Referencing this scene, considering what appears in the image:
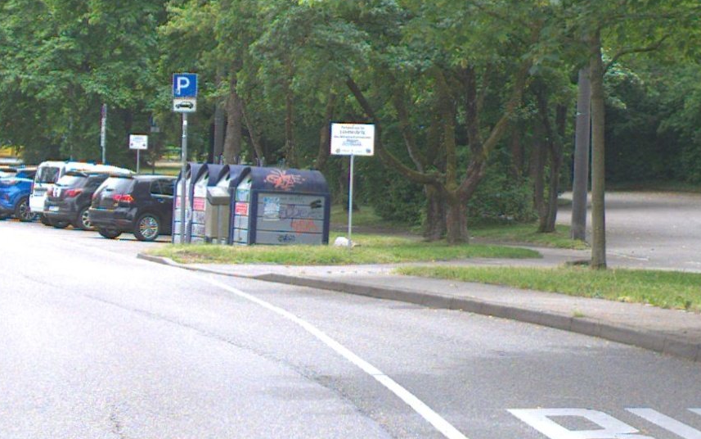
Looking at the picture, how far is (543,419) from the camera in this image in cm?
1816

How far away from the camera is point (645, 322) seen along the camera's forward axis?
27034 millimetres

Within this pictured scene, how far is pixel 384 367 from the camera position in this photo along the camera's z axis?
75.1 ft

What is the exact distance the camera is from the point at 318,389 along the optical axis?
20.8 metres

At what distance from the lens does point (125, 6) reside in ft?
236

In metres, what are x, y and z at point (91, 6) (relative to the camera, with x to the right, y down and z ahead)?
(-7.01, -5.70, 75.70)

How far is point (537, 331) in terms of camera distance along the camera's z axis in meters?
27.9

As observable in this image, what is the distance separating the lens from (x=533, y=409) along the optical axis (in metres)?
19.1

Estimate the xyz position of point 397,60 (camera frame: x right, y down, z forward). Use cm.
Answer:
(98, -325, 5765)

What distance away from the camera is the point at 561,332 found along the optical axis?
2757 centimetres

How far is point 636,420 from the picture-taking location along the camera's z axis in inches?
714
